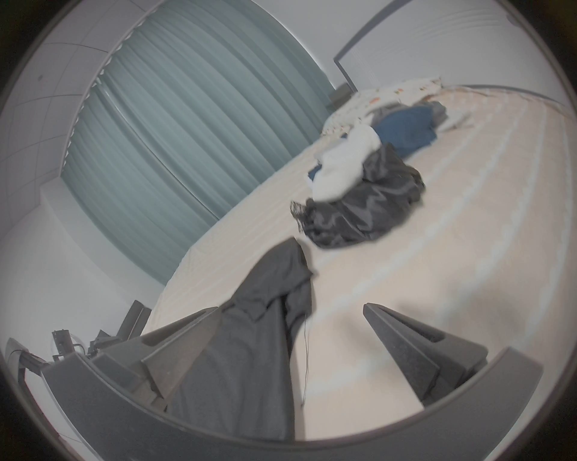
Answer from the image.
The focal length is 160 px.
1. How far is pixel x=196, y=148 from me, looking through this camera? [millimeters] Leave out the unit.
1217
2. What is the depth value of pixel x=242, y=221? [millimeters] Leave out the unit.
697
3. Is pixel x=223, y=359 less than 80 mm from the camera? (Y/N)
N
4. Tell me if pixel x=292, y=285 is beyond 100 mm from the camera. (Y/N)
Y
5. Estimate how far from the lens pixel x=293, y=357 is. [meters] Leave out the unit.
0.15
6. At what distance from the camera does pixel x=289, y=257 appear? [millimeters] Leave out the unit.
245
